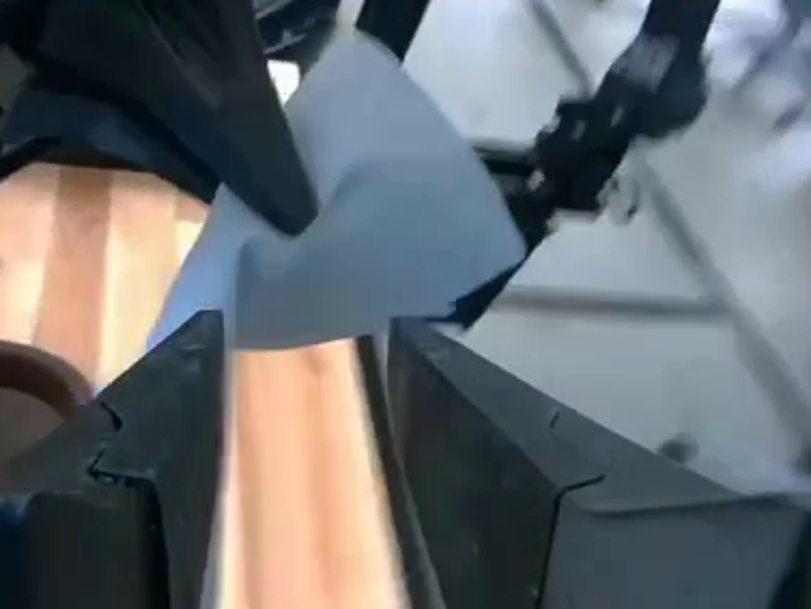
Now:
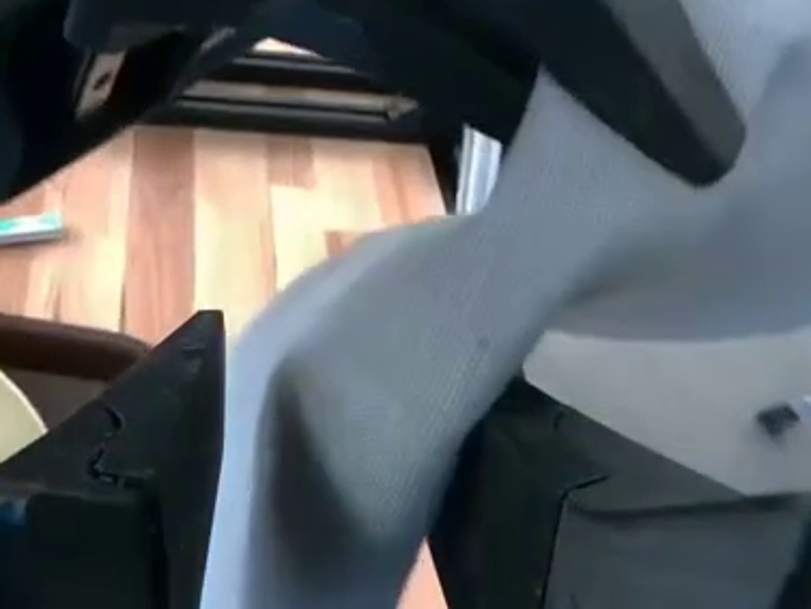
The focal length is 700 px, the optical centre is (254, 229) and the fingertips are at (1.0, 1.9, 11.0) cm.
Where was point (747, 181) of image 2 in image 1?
[328, 237]
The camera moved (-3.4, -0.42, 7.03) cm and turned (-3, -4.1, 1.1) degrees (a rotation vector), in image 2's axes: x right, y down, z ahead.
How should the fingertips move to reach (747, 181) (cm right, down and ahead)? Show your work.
Same point in image 1: (328, 237)
Lens distortion: small
Corrected for the turn = (328, 237) rotated by (3, 4.1, -1.1) degrees = (379, 198)
Shift in x = 379 − 747 = -368 px
Pixels from centre = 379 − 254 = 125 px
Depth = (focal length × move right − pixels from centre × move ahead) / shift = (700 × (-3.4) − 125 × 7.03) / (-368) = (-2380 − 878.75) / (-368) = -3258.75 / (-368) = 8.9 cm
Right of the camera = (x − centre x) × depth / focal length = (747 − 254) × 8.9 / 700 = 6.3 cm
Down from the camera = (y − centre y) × depth / focal length = (181 − 229) × 8.9 / 700 = -0.6 cm
Offset = (right, down, depth) − fingertips = (6.3, -0.6, 8.9) − (1.0, 1.9, 11.0) = (5.3, -2.5, -2.1) cm
Between the fingers? no
